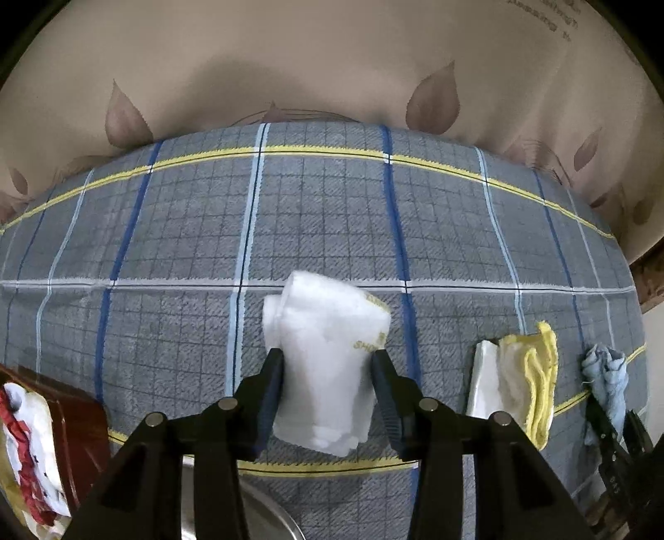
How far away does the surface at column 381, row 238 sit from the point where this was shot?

About 6.6 inches.

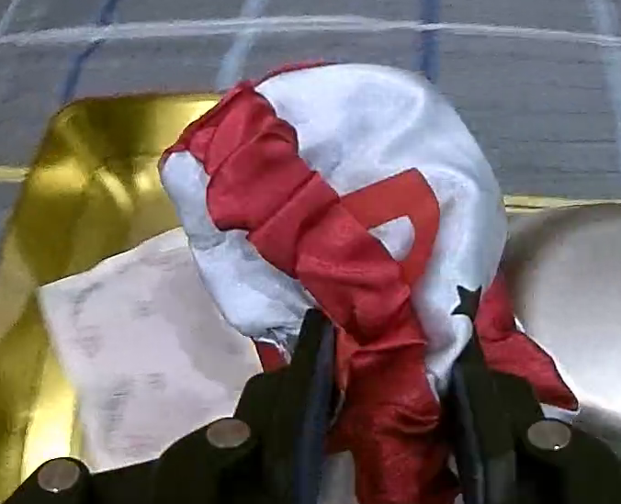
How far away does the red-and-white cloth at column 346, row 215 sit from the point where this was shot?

About 4.5 inches.

